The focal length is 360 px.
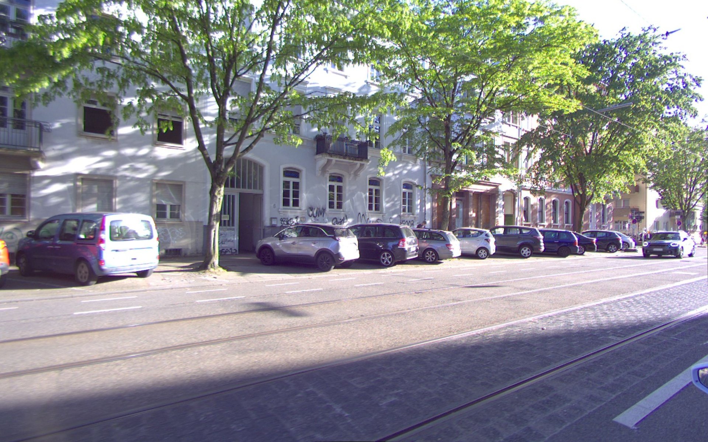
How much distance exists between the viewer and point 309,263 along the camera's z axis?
557 inches

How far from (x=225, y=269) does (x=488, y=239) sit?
12816 millimetres

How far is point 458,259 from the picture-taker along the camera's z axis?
55.7 ft

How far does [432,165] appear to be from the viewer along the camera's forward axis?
24303 mm

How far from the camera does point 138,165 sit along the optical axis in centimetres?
1459

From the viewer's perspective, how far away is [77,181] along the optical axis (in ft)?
44.2

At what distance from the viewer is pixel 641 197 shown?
45646 mm

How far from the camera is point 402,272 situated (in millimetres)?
12399

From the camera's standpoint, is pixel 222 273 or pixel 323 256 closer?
pixel 222 273

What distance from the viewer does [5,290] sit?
325 inches

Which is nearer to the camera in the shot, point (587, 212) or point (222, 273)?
point (222, 273)

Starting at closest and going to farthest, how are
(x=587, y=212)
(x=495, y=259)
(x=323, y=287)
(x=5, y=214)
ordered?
(x=323, y=287) → (x=5, y=214) → (x=495, y=259) → (x=587, y=212)

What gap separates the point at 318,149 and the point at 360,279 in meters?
9.89

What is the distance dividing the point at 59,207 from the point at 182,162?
4521 millimetres

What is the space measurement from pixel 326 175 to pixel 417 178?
6850 millimetres

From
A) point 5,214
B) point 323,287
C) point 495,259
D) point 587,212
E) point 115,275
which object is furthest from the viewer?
point 587,212

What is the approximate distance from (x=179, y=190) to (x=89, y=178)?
3123 millimetres

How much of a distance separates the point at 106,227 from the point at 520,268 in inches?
529

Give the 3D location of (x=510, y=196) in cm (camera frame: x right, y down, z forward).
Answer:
(1263, -214, 2982)

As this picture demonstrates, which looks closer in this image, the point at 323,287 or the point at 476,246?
the point at 323,287

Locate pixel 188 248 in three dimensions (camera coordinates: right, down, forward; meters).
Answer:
(-7.22, 1.02, 15.62)

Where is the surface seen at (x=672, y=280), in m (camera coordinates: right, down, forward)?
(9.11, 1.58, 10.48)

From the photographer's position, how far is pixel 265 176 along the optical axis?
17570 mm
